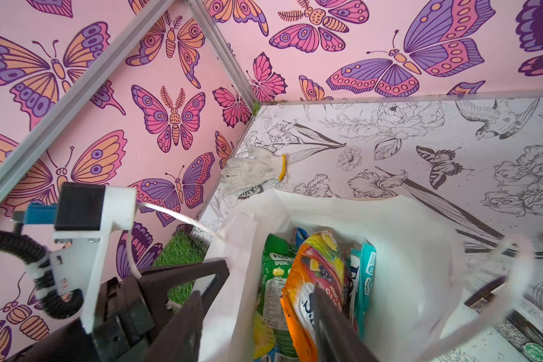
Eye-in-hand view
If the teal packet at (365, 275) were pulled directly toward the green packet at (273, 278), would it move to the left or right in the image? left
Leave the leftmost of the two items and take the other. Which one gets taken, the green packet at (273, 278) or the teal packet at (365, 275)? the teal packet
